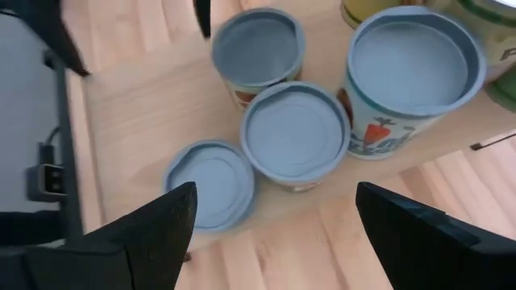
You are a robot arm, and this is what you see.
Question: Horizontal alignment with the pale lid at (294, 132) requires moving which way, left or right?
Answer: Right, that's it.

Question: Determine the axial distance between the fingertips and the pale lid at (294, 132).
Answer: Roughly 2.3 in ahead of the tips.

